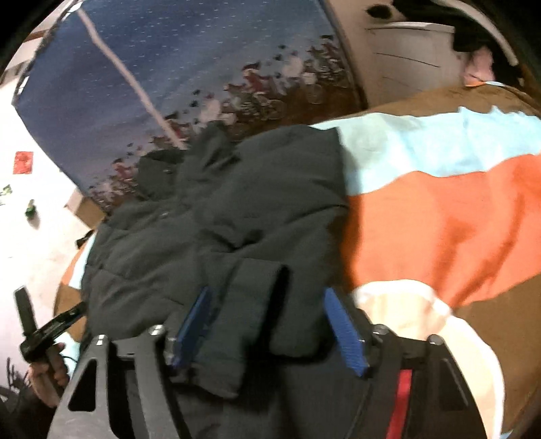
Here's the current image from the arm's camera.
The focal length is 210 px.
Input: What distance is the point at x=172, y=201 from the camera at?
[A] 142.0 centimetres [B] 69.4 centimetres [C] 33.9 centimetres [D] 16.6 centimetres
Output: [C] 33.9 centimetres
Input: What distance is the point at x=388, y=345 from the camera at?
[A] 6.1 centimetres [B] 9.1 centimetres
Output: [A] 6.1 centimetres
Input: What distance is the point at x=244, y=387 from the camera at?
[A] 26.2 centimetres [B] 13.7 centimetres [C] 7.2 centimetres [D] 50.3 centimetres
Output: [B] 13.7 centimetres
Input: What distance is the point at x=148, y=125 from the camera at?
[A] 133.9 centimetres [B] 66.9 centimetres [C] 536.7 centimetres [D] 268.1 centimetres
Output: [B] 66.9 centimetres
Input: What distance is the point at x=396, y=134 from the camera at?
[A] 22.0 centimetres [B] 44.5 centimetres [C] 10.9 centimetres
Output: [A] 22.0 centimetres
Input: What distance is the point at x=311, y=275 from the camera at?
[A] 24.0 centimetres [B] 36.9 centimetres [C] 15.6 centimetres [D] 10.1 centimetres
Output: [C] 15.6 centimetres
